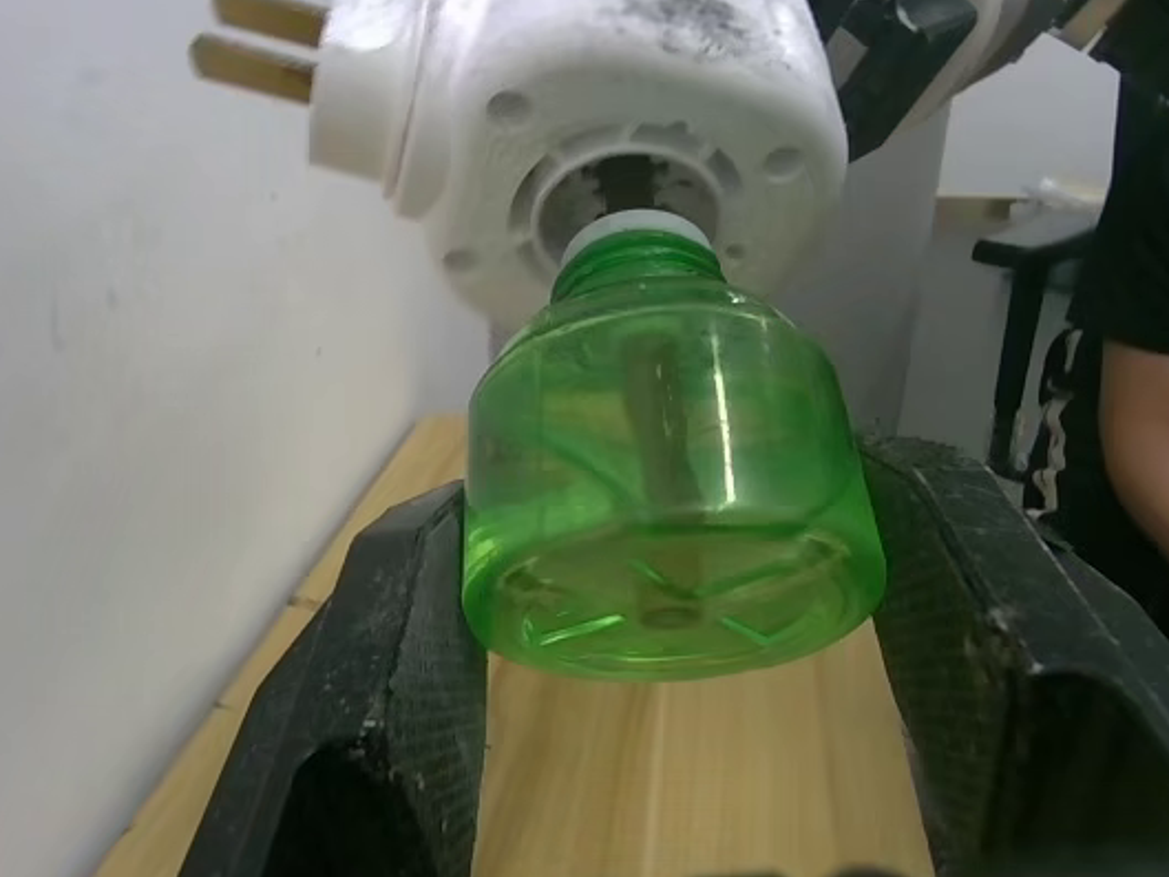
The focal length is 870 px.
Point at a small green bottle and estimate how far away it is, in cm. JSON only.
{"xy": [668, 511], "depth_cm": 7.6}
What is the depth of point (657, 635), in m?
0.093
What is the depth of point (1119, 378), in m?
0.776
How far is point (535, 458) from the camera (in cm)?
8.5
